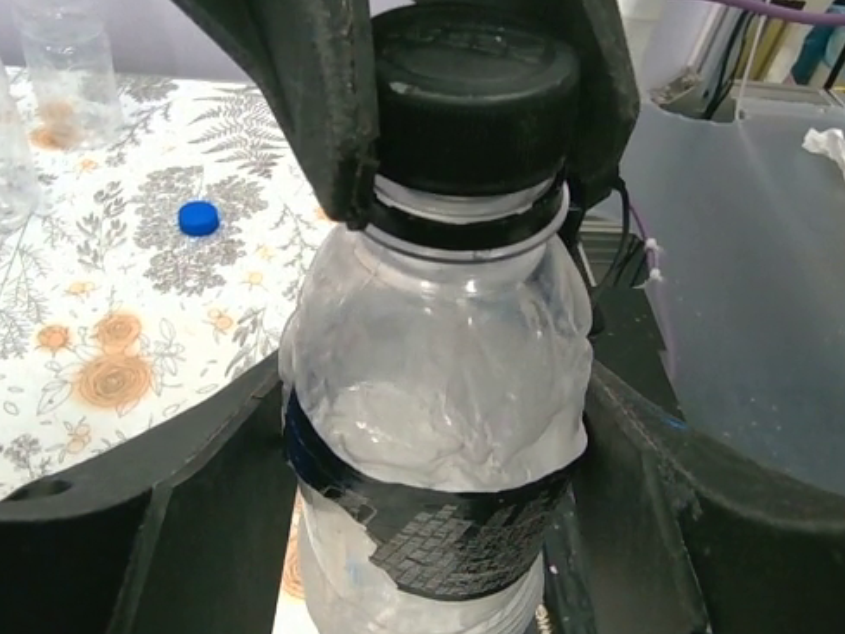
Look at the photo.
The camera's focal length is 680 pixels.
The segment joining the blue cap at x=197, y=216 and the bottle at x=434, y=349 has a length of 47 centimeters.
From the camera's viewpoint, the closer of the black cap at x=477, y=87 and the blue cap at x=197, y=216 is the black cap.
